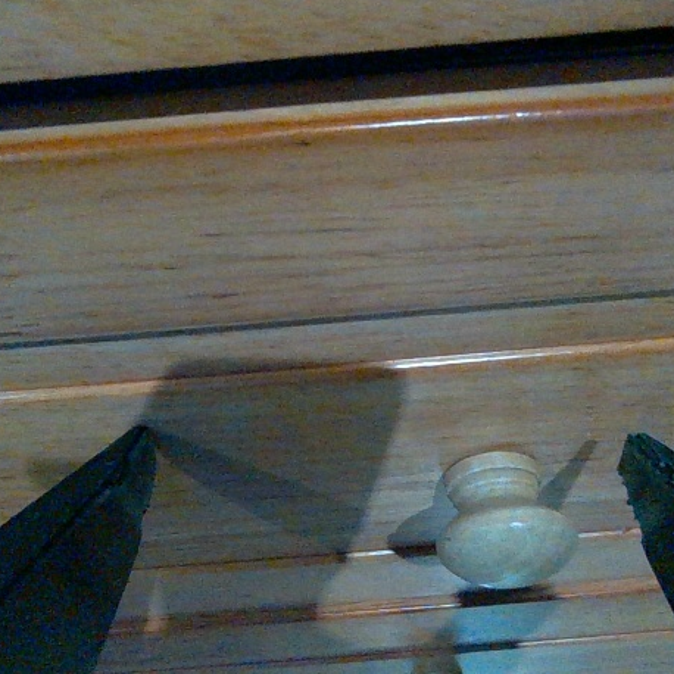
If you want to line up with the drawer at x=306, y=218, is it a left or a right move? left
